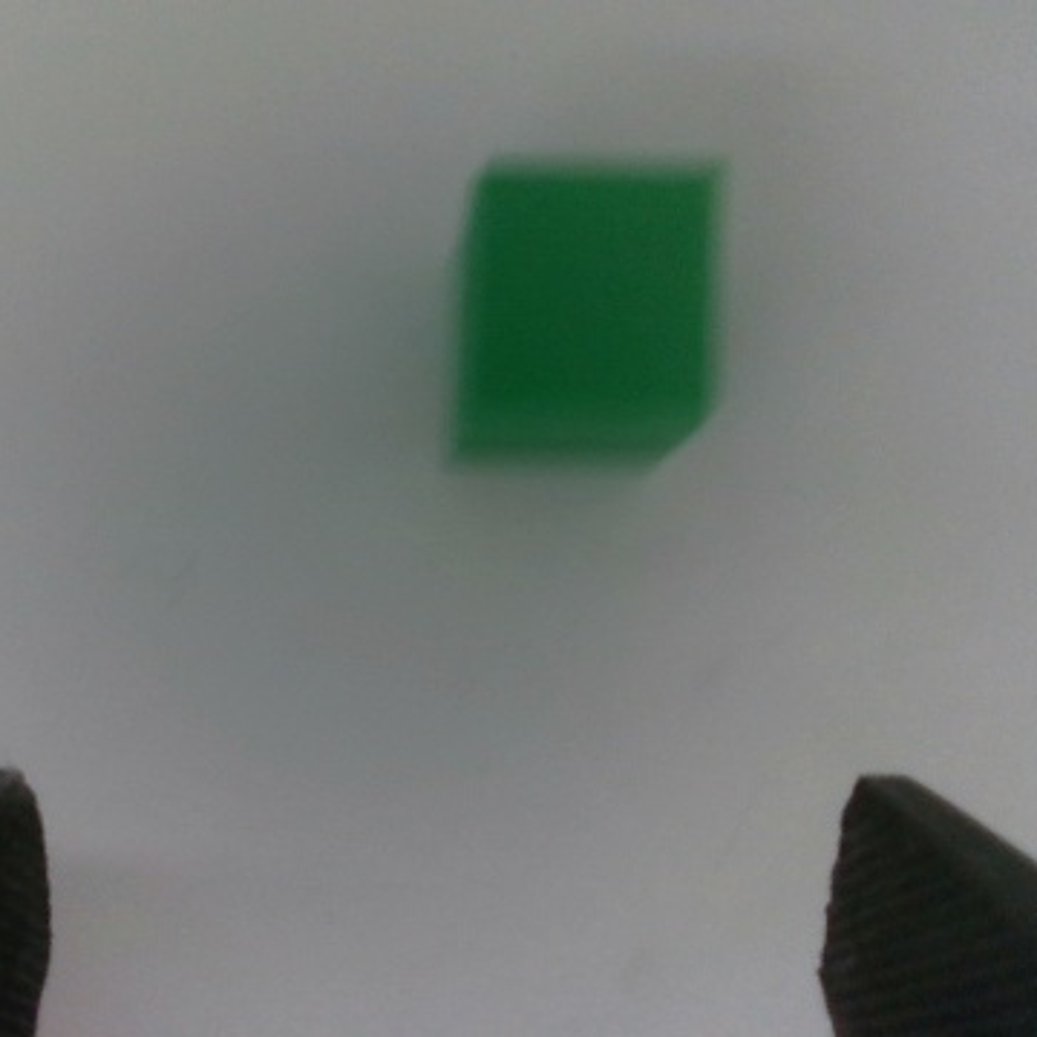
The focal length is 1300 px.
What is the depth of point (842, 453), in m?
0.30
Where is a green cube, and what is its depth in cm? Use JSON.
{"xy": [586, 375], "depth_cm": 24.3}
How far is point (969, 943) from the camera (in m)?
0.10
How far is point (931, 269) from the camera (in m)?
0.31
